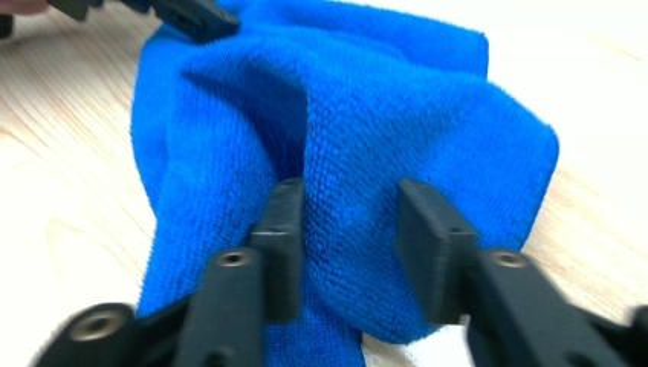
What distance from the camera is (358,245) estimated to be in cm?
9.6

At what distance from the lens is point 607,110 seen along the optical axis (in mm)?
170

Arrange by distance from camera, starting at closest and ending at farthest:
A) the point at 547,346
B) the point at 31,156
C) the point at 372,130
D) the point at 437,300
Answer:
the point at 547,346 < the point at 437,300 < the point at 372,130 < the point at 31,156

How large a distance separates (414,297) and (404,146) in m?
0.045

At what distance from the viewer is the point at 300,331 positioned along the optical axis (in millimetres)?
96

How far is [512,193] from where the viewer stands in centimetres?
10.6

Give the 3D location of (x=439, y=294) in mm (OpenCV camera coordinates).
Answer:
(25, 23, 71)

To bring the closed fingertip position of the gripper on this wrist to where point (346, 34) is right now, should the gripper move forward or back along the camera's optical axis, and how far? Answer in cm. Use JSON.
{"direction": "forward", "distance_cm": 6.1}

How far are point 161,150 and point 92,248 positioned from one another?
5.0 cm

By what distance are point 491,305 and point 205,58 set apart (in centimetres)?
10.6

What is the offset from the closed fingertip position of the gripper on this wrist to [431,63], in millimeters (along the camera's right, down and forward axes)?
(46, -69, 54)

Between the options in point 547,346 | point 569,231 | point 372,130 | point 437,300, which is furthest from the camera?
point 569,231

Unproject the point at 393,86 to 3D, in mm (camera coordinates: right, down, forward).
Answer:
(22, -30, 101)

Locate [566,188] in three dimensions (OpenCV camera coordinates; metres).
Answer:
(0.110, 0.002, 0.148)

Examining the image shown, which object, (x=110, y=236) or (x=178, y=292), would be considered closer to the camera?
(x=178, y=292)

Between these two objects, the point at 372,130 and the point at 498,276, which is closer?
the point at 498,276

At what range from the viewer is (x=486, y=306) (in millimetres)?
60

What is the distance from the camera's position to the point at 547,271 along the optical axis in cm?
13.0

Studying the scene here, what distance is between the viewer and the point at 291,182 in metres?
0.098

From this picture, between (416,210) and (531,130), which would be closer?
(416,210)

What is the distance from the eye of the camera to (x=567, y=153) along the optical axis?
0.157 metres

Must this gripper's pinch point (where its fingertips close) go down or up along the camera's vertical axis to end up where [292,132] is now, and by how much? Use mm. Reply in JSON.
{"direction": "up", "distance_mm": 26}

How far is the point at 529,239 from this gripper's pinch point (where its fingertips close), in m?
0.082

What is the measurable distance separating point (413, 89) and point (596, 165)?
11.4 cm

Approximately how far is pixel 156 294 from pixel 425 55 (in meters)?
0.157

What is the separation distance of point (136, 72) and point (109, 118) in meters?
0.036

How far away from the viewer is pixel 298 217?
7.7 cm
